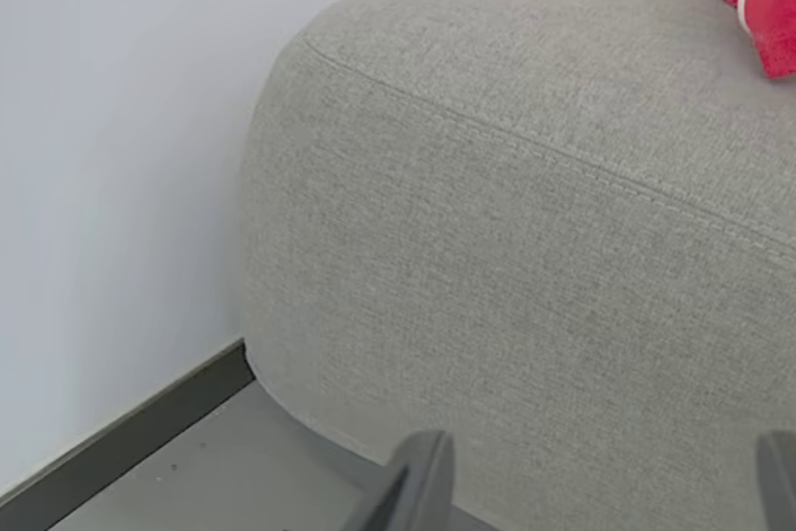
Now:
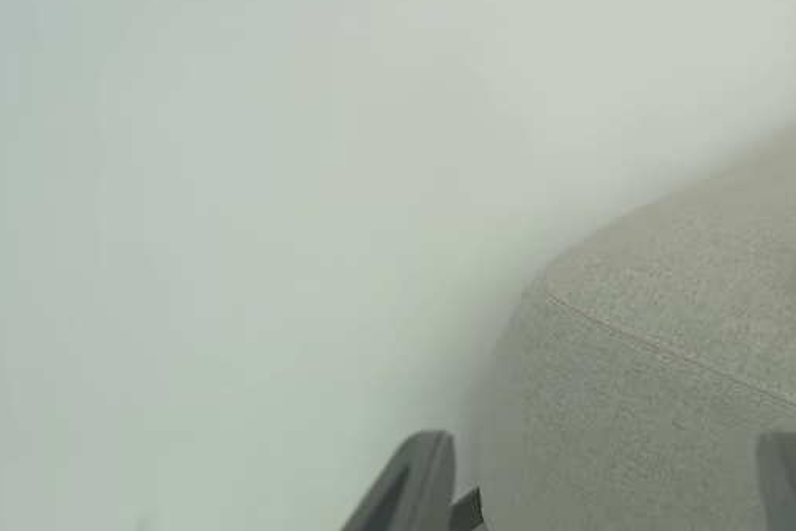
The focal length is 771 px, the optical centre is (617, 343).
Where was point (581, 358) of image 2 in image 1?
[359, 134]
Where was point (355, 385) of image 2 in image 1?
[44, 185]
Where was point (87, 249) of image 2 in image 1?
out of view
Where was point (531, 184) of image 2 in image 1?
out of view
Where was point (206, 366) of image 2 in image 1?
out of view
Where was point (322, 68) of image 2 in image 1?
out of view
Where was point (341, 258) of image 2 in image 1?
out of view
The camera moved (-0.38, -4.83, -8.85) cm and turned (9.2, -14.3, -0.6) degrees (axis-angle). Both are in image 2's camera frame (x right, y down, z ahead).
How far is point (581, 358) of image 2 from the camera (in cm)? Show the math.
In image 1: (359, 134)
Lens distortion: small
With the camera's turn undone = (359, 134) rotated by (-9.2, 14.3, 0.6) degrees = (566, 268)
Shift in y = 268 - 358 = -90 px
Pixels from centre = 268 - 343 = -75 px
Depth = (focal length * move down - pixels from centre * move ahead) / shift = (771 * (-4.83) - (-75) * (-8.85)) / (-90) = (-3723.93 - 663.75) / (-90) = -4387.68 / (-90) = 48.8 cm
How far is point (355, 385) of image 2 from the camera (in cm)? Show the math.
In image 1: (44, 185)
Lens distortion: too large to triangulate
Depth by eye ~ 56.7 cm
